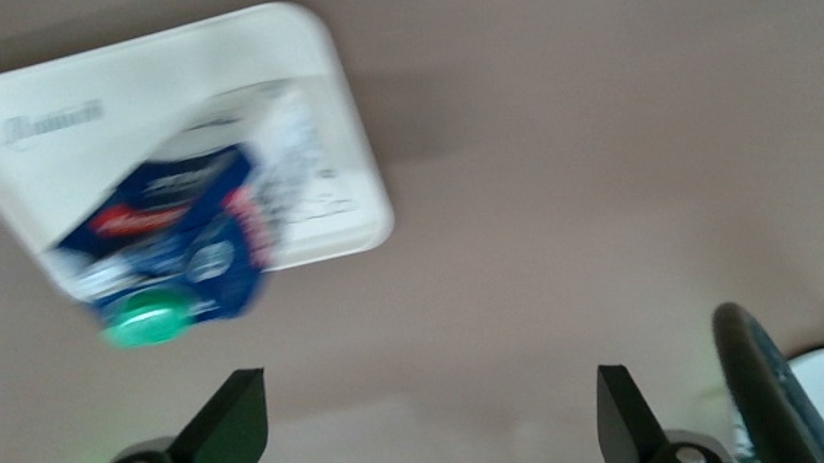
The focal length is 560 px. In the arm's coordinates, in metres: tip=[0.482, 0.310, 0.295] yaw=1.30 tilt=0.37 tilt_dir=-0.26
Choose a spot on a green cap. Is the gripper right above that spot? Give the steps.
Green cap: pixel (150, 317)
Spot straight below the gripper: (447, 66)
Error right in the image ≈ -0.137 m
Error up in the image ≈ -0.053 m
Image right, in the arm's axes = (cos(yaw), sin(yaw)) = (cos(1.30), sin(1.30)) = (0.267, 0.964)
Image up, in the arm's axes = (-sin(yaw), cos(yaw)) = (-0.964, 0.267)
Move = error right × image right + error up × image up = -0.137 × (0.267, 0.964) + (-0.053) × (-0.964, 0.267) = (0.015, -0.146) m
Target = tip + move = (0.482, 0.310) + (0.015, -0.146) = (0.497, 0.164) m
Distance to move = √(0.015² + (-0.146)²) = 0.147 m
Lined up (within 0.02 m)? 0.147 ≥ 0.02, so no
